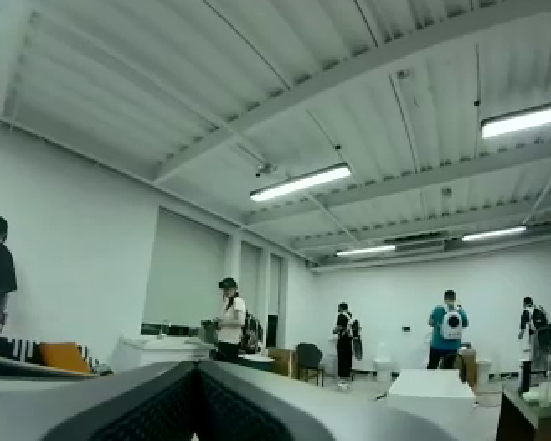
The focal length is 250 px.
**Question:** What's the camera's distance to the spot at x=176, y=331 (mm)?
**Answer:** 3120 mm

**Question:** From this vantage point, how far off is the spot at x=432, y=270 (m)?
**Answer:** 4.936 m

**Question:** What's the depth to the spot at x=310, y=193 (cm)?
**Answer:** 361.1 cm

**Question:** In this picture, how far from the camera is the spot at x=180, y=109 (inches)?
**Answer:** 82.1 in

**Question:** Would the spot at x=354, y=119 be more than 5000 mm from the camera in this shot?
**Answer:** No

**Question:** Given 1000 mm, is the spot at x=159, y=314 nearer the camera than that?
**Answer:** No

